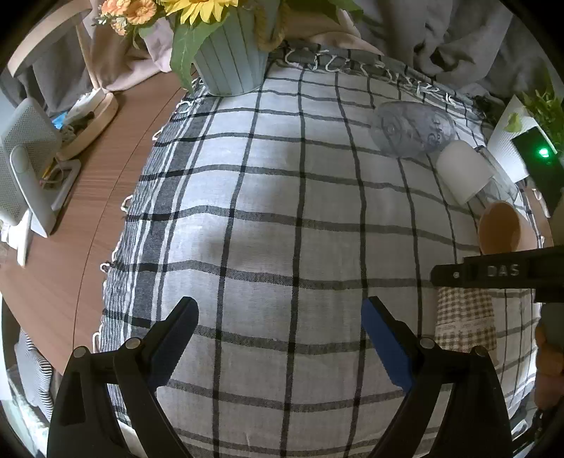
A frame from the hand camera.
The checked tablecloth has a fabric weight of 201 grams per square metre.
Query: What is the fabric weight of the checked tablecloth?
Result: 201 grams per square metre
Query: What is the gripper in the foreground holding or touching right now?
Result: The gripper in the foreground isn't holding anything.
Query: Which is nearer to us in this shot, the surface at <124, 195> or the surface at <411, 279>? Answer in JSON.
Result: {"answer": "surface at <411, 279>"}
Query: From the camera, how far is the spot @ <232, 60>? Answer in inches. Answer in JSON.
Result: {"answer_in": 8.0}
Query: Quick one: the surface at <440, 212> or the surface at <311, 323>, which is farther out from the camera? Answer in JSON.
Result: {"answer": "surface at <440, 212>"}
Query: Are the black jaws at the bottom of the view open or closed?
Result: They are open.
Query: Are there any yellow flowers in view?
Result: Yes, there is a yellow flower at the top of the photo.
